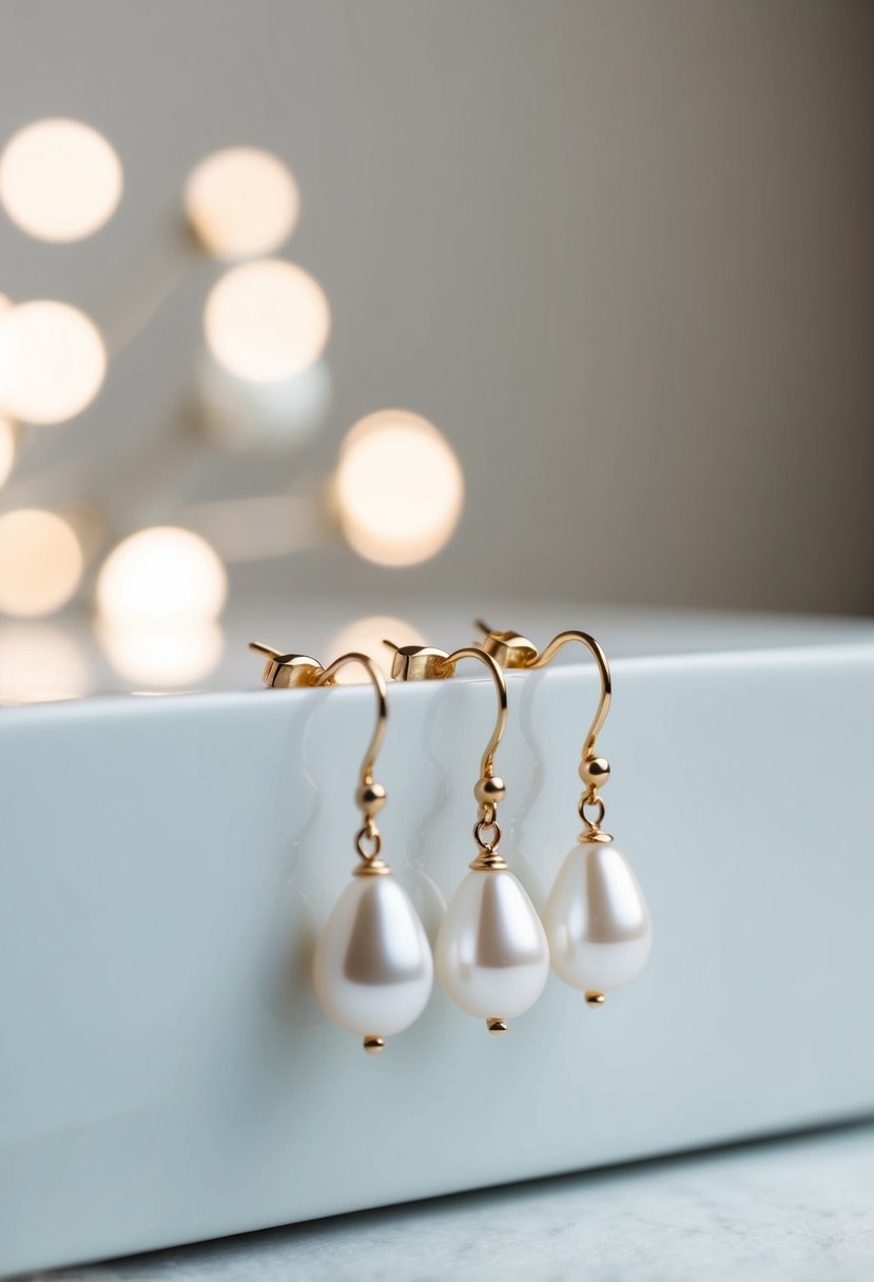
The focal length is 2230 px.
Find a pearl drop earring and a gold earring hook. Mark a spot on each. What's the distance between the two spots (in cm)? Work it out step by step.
Pearl drop earring: at (372, 906), depth ≈ 17.8 cm
Gold earring hook: at (488, 777), depth ≈ 18.6 cm
Gap in the image plane ≈ 1.4 cm
Depth gap = 18.6 - 17.8 = 0.8 cm
Total distance = √(gap in the image plane² + depth gap²) = √(1.4² + 0.8²) = 1.6 cm
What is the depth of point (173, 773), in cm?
18.0
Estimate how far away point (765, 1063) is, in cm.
20.8
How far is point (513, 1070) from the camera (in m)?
0.196
